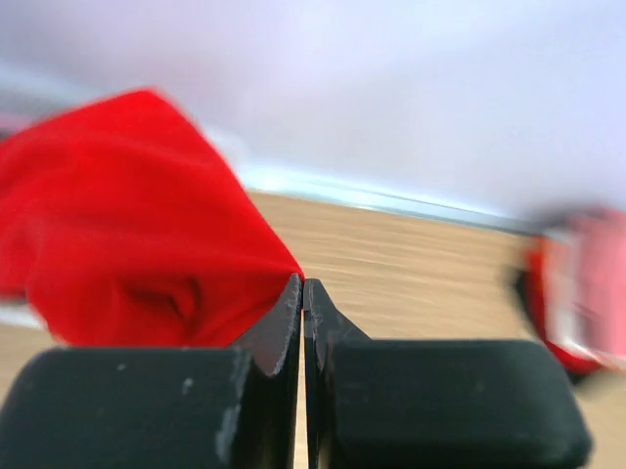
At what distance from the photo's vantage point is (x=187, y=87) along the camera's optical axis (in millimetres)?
440

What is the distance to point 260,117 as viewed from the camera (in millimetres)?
483

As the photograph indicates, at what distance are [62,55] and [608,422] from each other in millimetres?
928

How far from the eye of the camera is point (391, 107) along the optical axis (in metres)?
0.45

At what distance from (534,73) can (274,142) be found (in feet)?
1.04

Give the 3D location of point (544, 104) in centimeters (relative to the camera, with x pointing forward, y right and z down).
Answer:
(43.4, 26.3, -15.2)

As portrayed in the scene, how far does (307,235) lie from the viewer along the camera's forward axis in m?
0.59

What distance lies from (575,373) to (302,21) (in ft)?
2.19

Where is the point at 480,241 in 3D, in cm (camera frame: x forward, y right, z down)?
(67.8, 29.5, 0.9)

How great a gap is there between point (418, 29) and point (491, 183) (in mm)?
324

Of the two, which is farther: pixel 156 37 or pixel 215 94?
pixel 215 94

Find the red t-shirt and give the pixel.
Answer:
[128,225]

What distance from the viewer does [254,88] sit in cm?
43.6

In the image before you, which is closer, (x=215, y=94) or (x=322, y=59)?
(x=322, y=59)

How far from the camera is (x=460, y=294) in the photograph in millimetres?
629

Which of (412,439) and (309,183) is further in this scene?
(309,183)

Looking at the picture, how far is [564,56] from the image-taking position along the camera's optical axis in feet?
1.22

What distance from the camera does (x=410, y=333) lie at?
58.3 centimetres
